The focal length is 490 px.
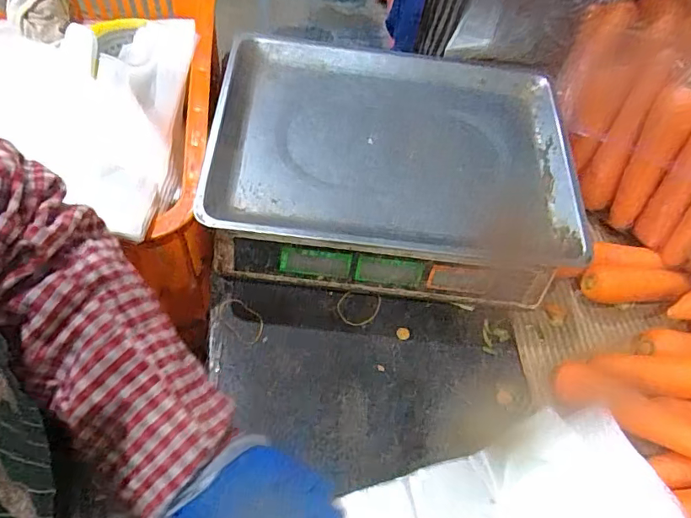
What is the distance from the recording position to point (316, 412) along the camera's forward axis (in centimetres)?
42.6

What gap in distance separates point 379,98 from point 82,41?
303 mm

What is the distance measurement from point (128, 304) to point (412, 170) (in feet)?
0.905

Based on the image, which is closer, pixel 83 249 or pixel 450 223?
pixel 83 249

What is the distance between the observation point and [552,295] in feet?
1.644

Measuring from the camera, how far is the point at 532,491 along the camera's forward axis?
37.4 cm

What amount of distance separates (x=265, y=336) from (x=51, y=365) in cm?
19.7

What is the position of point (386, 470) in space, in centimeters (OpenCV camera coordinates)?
(3.4, 17.6, 40.1)

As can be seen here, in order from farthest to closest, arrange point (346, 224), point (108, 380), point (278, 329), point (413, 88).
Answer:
point (413, 88) → point (278, 329) → point (346, 224) → point (108, 380)

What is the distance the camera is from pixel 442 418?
433 millimetres

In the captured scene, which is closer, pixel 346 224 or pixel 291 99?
pixel 346 224

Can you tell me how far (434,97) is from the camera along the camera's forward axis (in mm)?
516

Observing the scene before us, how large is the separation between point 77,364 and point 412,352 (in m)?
0.289

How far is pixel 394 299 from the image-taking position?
48.8 cm

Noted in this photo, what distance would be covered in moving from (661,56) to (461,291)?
0.272 metres

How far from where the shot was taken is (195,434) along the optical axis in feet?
0.937

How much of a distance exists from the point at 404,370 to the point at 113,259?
27.0cm

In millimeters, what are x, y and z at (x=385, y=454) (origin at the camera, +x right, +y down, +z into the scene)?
(34, 167, 410)

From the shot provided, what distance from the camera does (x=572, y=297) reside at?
1.656ft

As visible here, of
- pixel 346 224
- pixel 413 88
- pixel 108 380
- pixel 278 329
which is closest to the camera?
pixel 108 380

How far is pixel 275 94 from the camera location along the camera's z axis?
0.491 m

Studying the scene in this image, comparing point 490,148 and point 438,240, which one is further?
point 490,148

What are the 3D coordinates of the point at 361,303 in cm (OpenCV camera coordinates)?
(1.6, 4.5, 48.6)
